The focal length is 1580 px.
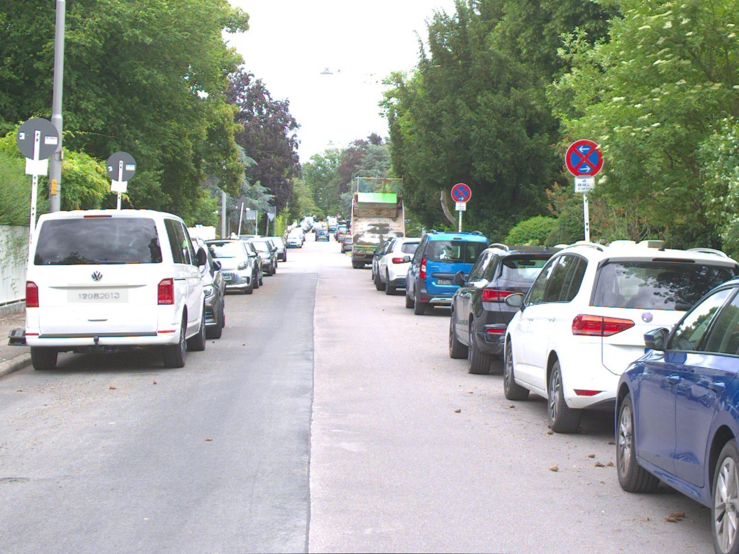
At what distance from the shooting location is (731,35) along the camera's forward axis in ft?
76.5

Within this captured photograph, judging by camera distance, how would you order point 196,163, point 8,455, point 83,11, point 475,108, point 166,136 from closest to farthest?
point 8,455 < point 83,11 < point 166,136 < point 196,163 < point 475,108

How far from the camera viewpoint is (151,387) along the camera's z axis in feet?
56.4

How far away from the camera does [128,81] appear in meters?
40.5

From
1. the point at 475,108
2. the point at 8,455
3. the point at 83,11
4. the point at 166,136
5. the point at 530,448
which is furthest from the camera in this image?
the point at 475,108

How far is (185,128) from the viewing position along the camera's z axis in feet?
157

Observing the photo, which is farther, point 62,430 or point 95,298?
point 95,298

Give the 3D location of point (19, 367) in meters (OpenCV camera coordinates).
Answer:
(-4.13, 1.06, 18.64)

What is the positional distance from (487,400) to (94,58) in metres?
24.4

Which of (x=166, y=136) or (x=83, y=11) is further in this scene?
(x=166, y=136)

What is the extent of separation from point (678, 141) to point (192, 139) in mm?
26585

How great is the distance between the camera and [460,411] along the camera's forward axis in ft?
50.1

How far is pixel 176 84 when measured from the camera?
37.4 m

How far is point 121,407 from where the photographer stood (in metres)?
15.1

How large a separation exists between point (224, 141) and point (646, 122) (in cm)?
2998

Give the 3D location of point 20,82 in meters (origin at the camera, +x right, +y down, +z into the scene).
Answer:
(-8.58, -4.74, 38.81)

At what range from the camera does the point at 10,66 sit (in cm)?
3824

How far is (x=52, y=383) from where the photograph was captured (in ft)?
58.1

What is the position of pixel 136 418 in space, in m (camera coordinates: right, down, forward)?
(-2.08, 1.25, 14.13)

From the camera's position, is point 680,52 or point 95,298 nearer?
point 95,298

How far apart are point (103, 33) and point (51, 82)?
1829 mm

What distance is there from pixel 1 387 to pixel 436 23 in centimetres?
4399

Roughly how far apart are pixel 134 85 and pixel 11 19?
582cm
